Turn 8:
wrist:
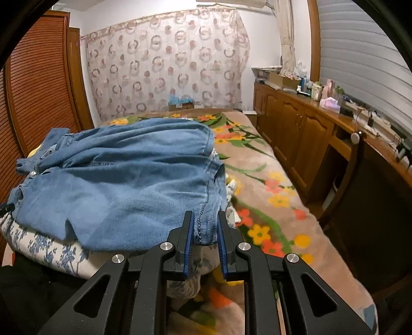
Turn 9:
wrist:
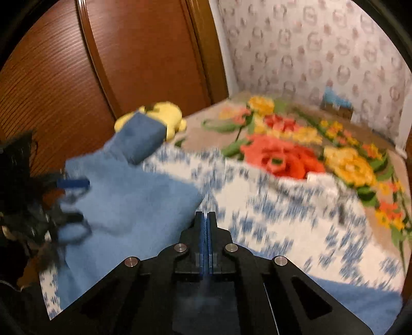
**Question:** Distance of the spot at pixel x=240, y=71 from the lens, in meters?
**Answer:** 1.68 m

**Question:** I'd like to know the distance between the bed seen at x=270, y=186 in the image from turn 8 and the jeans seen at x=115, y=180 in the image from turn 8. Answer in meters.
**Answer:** 0.44 m

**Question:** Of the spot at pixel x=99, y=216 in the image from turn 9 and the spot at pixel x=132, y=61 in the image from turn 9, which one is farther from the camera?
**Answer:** the spot at pixel x=132, y=61 in the image from turn 9

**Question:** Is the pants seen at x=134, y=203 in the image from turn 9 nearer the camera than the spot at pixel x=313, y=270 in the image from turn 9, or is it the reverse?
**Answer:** the spot at pixel x=313, y=270 in the image from turn 9

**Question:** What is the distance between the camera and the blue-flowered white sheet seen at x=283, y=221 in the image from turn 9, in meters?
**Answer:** 0.16 m

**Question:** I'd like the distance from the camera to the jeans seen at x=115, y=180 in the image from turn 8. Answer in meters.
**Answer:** 0.18 m

